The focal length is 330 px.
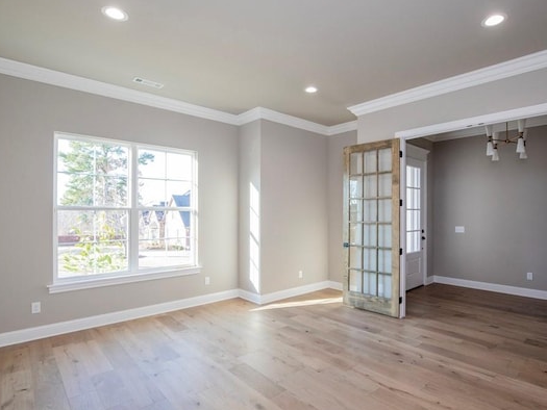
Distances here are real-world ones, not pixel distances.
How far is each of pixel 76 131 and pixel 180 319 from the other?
2626 mm

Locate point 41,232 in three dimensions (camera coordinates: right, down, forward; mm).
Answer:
(-2567, 310, 3788)

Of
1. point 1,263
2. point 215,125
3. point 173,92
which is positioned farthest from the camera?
point 215,125

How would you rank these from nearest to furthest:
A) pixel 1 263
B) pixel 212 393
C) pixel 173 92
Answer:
pixel 212 393, pixel 1 263, pixel 173 92

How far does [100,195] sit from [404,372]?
3.94m

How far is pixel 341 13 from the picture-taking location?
103 inches

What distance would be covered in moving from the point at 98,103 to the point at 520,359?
5.36 m

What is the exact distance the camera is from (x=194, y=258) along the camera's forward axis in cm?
505

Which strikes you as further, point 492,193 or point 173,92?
point 492,193

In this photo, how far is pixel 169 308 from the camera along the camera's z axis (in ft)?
15.4

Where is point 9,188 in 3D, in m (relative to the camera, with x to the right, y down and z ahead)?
(-2.77, -0.17, 3.63)

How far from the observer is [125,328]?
13.3 feet

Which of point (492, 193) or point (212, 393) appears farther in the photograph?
point (492, 193)

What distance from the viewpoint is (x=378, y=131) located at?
4577mm

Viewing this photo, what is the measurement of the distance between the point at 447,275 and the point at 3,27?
712 cm

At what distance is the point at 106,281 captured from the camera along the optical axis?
4.20 m

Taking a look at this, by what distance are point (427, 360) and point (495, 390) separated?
61 centimetres

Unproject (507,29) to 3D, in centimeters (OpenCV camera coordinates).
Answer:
(200, -150, 276)

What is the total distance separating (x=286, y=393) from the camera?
8.23ft

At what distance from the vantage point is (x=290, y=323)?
4.15 metres

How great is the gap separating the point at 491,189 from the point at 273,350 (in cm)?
484

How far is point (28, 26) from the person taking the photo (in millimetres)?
2934

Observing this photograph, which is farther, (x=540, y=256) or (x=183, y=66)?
(x=540, y=256)
